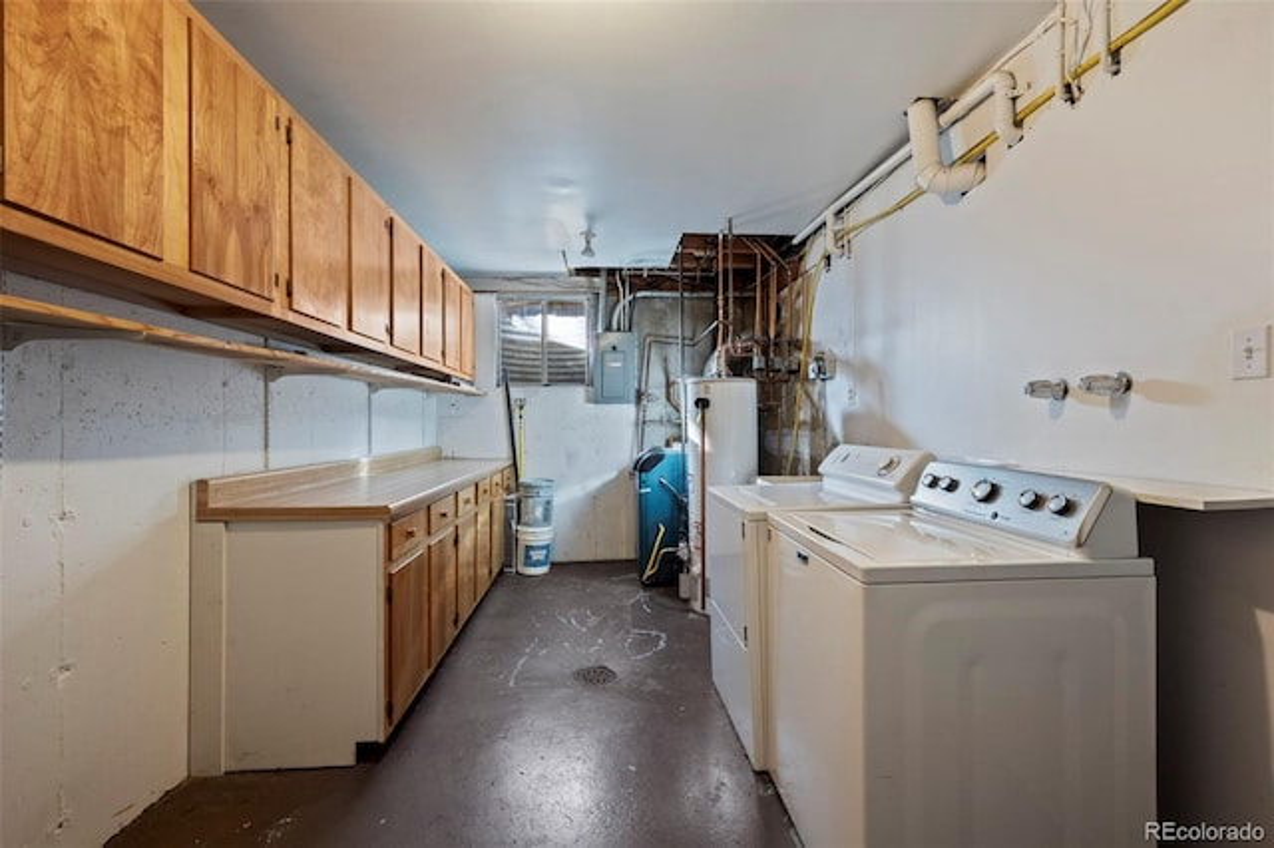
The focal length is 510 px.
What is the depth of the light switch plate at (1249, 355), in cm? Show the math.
Endpoints: (1252, 327), (1251, 379)
Actual size ≈ 10.9 cm
Size in the image = √((1252 - 1251)² + (379 - 327)²) = 52 px
Distance from the camera = focal length · actual size / size in the image = 510 · 10.9 / 52 = 106.9 cm
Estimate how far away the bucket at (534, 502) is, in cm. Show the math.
Endpoints: (536, 478), (536, 527)
Actual size ≈ 37.5 cm
Size in the image = 527 - 478 = 49 px
Distance from the camera = focal length · actual size / size in the image = 510 · 37.5 / 49 = 390.3 cm
